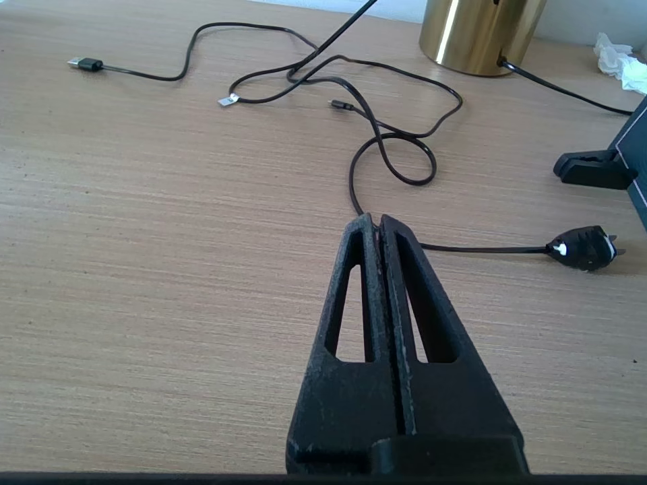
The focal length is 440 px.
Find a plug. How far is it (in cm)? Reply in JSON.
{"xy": [582, 248], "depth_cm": 29.9}
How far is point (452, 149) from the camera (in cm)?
38.6
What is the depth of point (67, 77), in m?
0.402
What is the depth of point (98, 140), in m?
0.353
